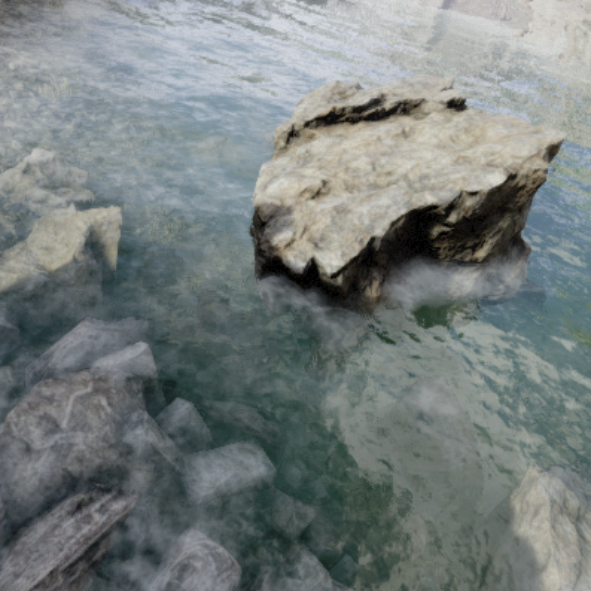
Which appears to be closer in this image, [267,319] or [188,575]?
[188,575]

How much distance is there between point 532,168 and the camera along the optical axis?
14.0 ft

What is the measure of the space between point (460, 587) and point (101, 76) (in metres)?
8.55

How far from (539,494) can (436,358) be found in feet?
5.86

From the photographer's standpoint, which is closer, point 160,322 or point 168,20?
point 160,322

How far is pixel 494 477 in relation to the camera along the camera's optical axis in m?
4.87

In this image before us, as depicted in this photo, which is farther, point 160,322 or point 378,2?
point 378,2

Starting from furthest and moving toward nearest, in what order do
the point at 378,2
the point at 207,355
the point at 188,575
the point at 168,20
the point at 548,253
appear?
1. the point at 378,2
2. the point at 168,20
3. the point at 548,253
4. the point at 207,355
5. the point at 188,575

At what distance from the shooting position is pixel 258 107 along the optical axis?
9824mm

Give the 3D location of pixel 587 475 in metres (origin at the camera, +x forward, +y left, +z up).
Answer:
(4.63, -2.56, -1.55)

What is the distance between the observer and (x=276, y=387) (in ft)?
16.3

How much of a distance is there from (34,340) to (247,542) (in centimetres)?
250

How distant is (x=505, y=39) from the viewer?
2564 cm

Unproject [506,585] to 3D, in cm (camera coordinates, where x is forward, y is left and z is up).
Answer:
(387, -152, -207)

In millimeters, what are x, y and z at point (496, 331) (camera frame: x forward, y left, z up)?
(6449, -2579, -414)

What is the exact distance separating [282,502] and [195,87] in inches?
323

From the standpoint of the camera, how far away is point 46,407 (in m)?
3.09

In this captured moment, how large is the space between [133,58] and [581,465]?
9.54 m

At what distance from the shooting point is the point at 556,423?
5.51 metres

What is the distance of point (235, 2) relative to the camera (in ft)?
53.2

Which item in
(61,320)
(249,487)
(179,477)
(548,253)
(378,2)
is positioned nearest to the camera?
(179,477)

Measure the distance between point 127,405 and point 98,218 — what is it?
7.41 feet

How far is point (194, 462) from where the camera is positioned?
3718 millimetres
